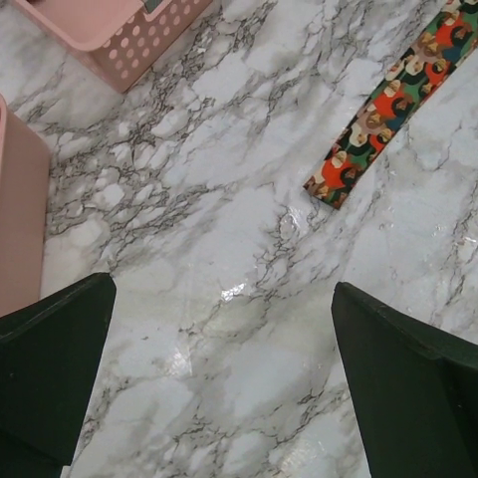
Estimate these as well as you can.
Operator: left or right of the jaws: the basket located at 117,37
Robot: From what I can see, left.
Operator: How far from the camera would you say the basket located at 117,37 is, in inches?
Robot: Approximately 12.8 inches.
